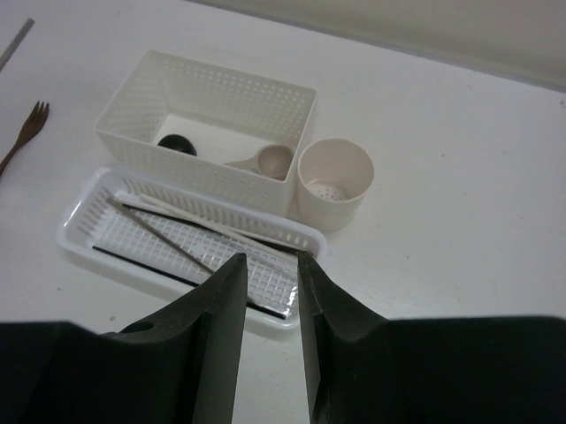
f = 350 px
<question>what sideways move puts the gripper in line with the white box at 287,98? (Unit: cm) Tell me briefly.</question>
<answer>Should be 1.0 centimeters right.</answer>
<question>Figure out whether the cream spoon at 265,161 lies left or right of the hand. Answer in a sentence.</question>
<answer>That's left.</answer>
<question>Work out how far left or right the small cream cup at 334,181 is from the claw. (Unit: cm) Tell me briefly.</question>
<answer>Should be 6.7 centimeters right.</answer>
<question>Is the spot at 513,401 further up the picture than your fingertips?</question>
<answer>No.</answer>
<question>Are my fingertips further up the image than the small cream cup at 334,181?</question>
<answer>No.</answer>
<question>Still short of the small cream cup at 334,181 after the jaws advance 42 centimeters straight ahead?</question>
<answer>No.</answer>
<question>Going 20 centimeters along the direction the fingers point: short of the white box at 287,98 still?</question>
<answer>Yes.</answer>
